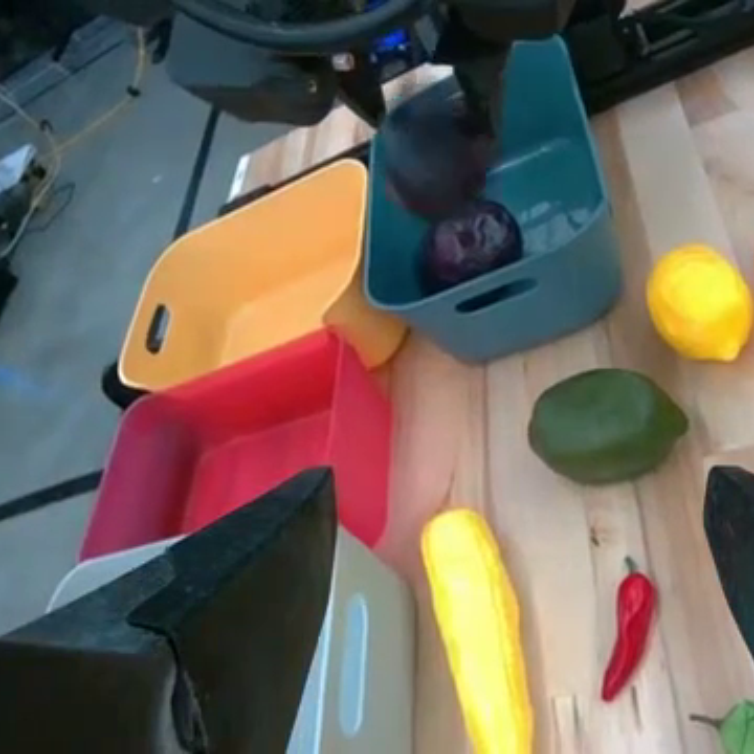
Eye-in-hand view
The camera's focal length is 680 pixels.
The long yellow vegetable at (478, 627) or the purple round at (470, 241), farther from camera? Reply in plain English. Out of the long yellow vegetable at (478, 627) and the purple round at (470, 241), the one further from the camera is the purple round.
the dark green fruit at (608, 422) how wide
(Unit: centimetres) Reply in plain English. The true width of the dark green fruit at (608, 422) is 6.2 centimetres.
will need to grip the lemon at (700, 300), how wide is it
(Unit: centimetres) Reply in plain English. Measured across, the lemon at (700, 300) comes to 4.9 centimetres.
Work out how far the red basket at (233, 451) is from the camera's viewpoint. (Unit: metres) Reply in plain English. The z-distance from the camera to the red basket at (233, 451) is 0.492 metres.
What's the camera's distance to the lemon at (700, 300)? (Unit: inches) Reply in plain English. Looking through the camera, the lemon at (700, 300) is about 12.9 inches away.
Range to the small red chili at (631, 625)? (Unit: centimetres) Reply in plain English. The distance from the camera to the small red chili at (631, 625) is 29.3 centimetres.
